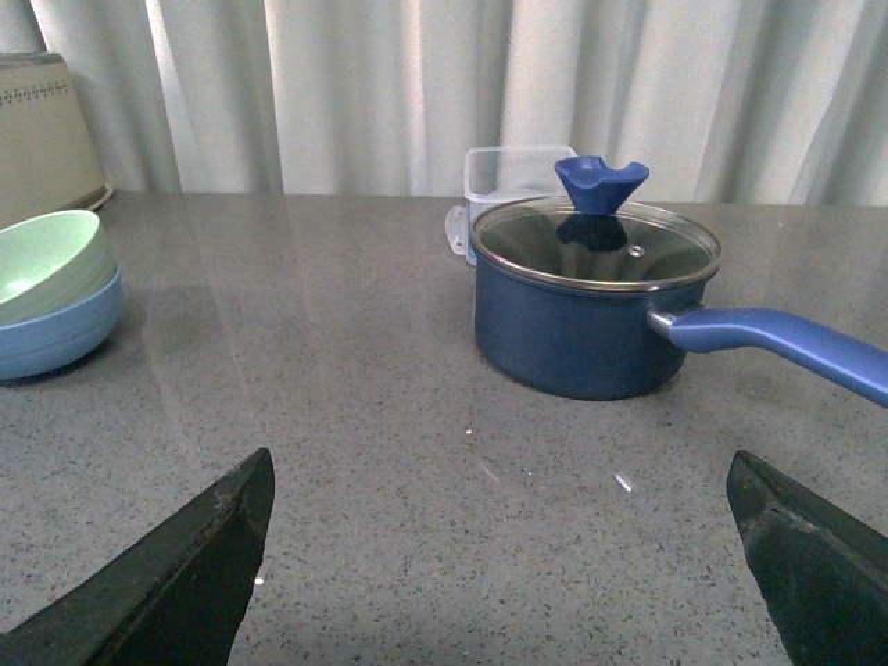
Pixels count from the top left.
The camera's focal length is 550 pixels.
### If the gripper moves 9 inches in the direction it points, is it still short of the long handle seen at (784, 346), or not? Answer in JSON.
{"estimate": false}

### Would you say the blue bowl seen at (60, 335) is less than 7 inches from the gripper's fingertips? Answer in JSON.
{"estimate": false}

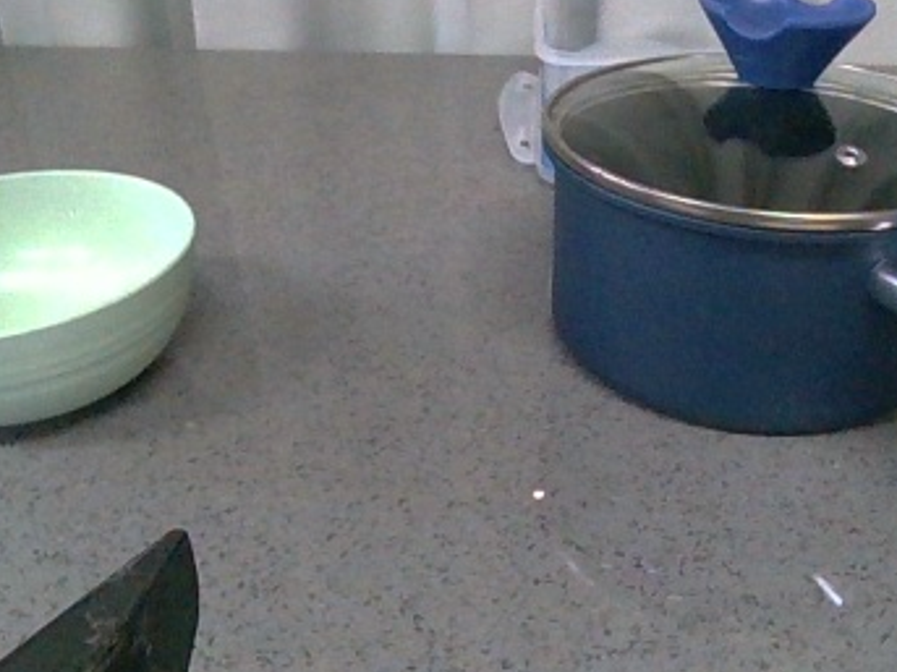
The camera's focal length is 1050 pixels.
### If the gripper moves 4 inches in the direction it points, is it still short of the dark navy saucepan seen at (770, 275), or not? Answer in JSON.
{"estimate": true}

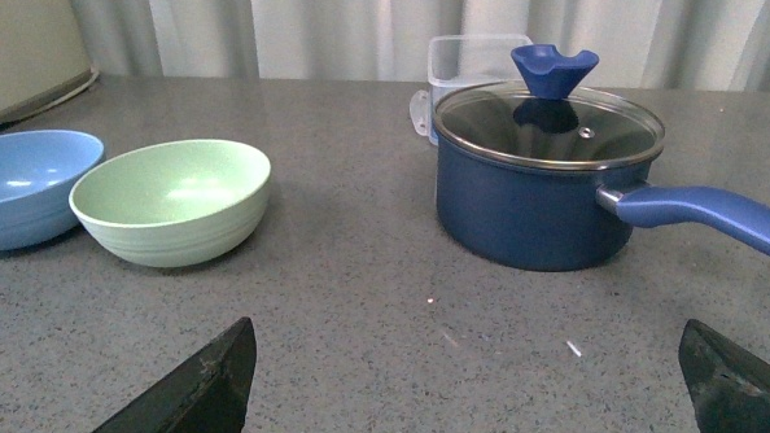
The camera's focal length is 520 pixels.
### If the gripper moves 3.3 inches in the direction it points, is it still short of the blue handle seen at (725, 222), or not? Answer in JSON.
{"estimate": true}

